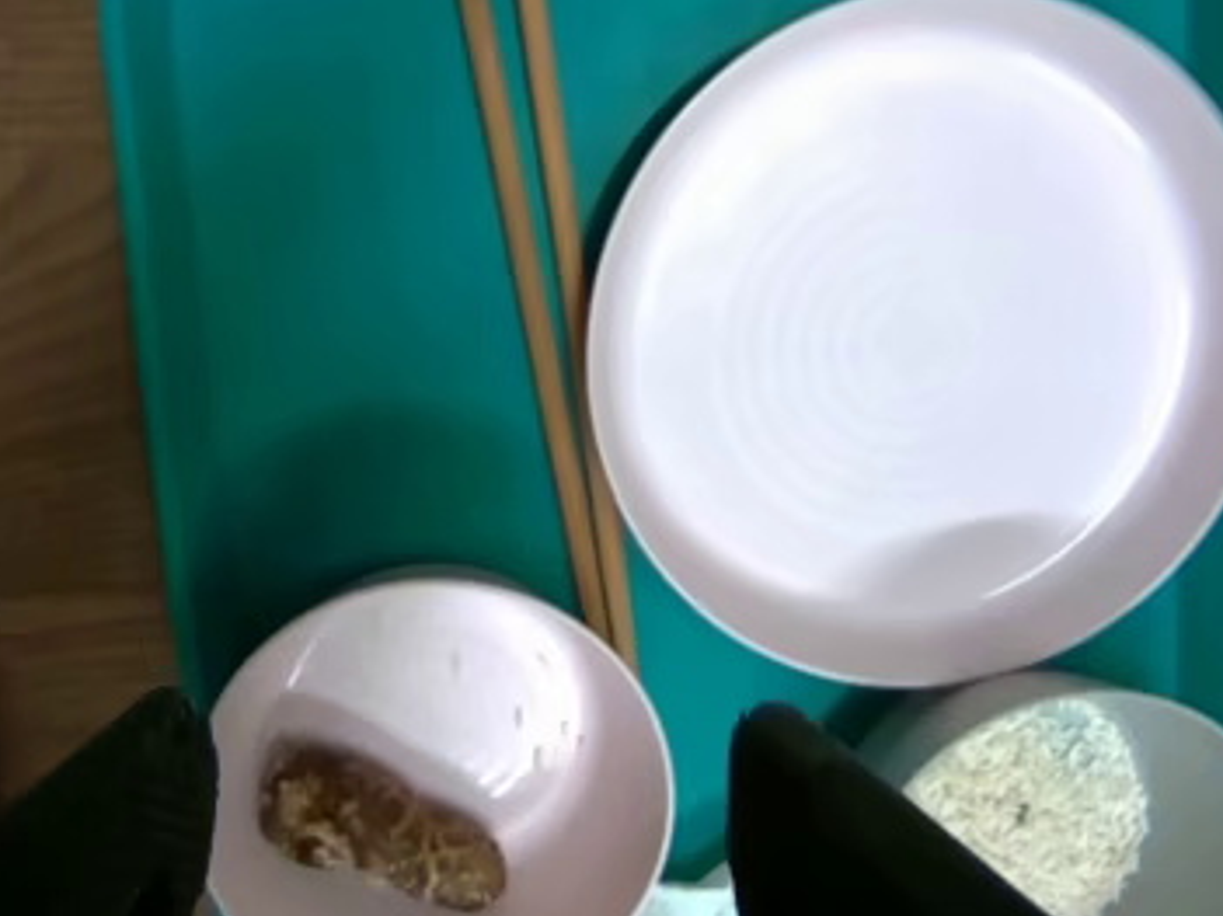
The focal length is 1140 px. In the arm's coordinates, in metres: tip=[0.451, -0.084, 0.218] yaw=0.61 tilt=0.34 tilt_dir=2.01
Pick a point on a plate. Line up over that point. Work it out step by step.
Plate: pixel (932, 329)
Spot straight below the gripper: (428, 375)
Error right in the picture ≈ 0.138 m
Error up in the picture ≈ 0.013 m
Picture right, in the arm's axes = (cos(yaw), sin(yaw)) = (cos(0.61), sin(0.61)) = (0.820, 0.573)
Picture up, in the arm's axes = (-sin(yaw), cos(yaw)) = (-0.573, 0.820)
Move = error right * picture right + error up * picture up = 0.138 * (0.820, 0.573) + 0.013 * (-0.573, 0.820) = (0.106, 0.090) m
Goal = tip + move = (0.451, -0.084) + (0.106, 0.090) = (0.557, 0.006) m
Distance to move = sqrt(0.106^2 + 0.090^2) = 0.139 m
Lined up already (within 0.02 m)? 0.139 >= 0.02, so no
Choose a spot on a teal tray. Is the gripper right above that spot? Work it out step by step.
Teal tray: pixel (301, 416)
Spot straight below the gripper: (428, 375)
Error right in the picture ≈ -0.035 m
Error up in the picture ≈ -0.011 m
Picture right, in the arm's axes = (cos(yaw), sin(yaw)) = (cos(0.61), sin(0.61)) = (0.820, 0.573)
Picture up, in the arm's axes = (-sin(yaw), cos(yaw)) = (-0.573, 0.820)
Move = error right * picture right + error up * picture up = -0.035 * (0.820, 0.573) + (-0.011) * (-0.573, 0.820) = (-0.022, -0.029) m
Goal = tip + move = (0.451, -0.084) + (-0.022, -0.029) = (0.429, -0.113) m
Distance to move = sqrt((-0.022)^2 + (-0.029)^2) = 0.036 m
Lined up (within 0.02 m)? 0.036 >= 0.02, so no
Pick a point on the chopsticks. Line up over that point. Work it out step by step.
Chopsticks: pixel (527, 242)
Spot straight below the gripper: (428, 375)
Error right in the picture ≈ 0.026 m
Error up in the picture ≈ 0.037 m
Picture right, in the arm's axes = (cos(yaw), sin(yaw)) = (cos(0.61), sin(0.61)) = (0.820, 0.573)
Picture up, in the arm's axes = (-sin(yaw), cos(yaw)) = (-0.573, 0.820)
Move = error right * picture right + error up * picture up = 0.026 * (0.820, 0.573) + 0.037 * (-0.573, 0.820) = (0.000, 0.045) m
Goal = tip + move = (0.451, -0.084) + (0.000, 0.045) = (0.451, -0.039) m
Distance to move = sqrt(0.000^2 + 0.045^2) = 0.045 m
Lined up already (within 0.02 m)? 0.045 >= 0.02, so no
